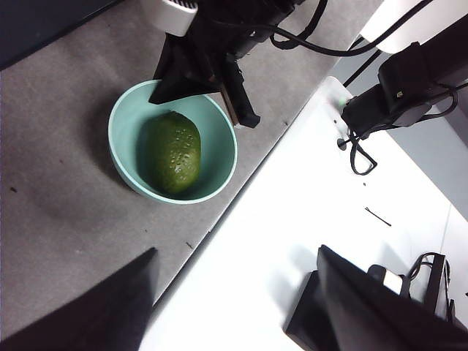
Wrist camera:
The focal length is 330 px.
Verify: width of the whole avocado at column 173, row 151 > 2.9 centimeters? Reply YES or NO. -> YES
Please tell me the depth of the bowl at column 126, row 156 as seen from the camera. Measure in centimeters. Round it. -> Maybe 32 centimeters.
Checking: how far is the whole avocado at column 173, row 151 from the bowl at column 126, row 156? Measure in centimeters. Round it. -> ~6 centimeters
